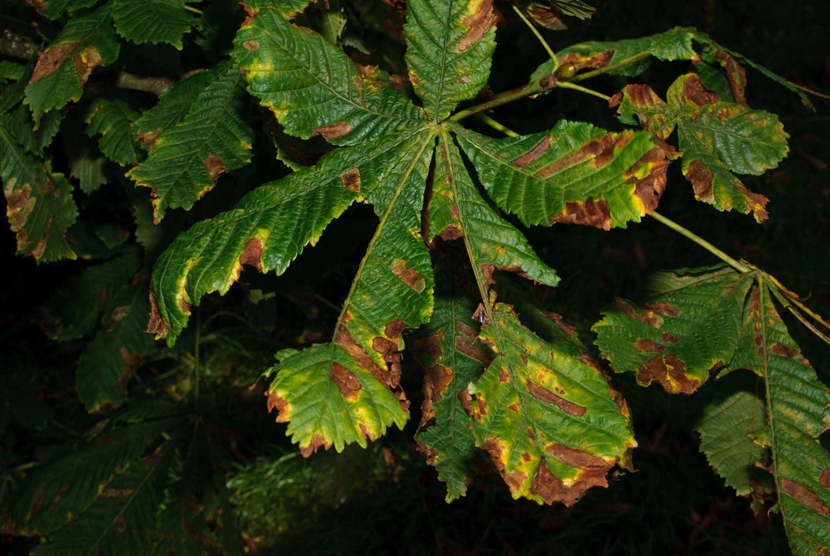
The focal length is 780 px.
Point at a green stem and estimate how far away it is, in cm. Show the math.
Location: (702, 243)
Edge pixels: (652, 212), (748, 271)
Span in the image = sqrt((748 - 652)^2 + (271 - 212)^2) = 113 px
Actual span ≈ 5.8 cm
Distance from the camera = focal length * actual span / span in the image = 780 * 5.8 / 113 = 40.0 cm
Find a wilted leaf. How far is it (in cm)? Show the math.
Location: (711, 139)
Edge pixels: (628, 85), (768, 199)
Span in the image = sqrt((768 - 628)^2 + (199 - 85)^2) = 181 px
Actual span ≈ 9.1 cm
Distance from the camera = focal length * actual span / span in the image = 780 * 9.1 / 181 = 39.2 cm
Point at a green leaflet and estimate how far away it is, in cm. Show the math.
Location: (365, 326)
Edge pixels: (310, 453), (432, 136)
Span in the image = sqrt((432 - 310)^2 + (453 - 136)^2) = 340 px
Actual span ≈ 14.3 cm
Distance from the camera = focal length * actual span / span in the image = 780 * 14.3 / 340 = 32.8 cm
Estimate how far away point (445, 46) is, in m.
0.34
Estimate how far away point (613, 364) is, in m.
0.37
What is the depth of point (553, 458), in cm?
31.9
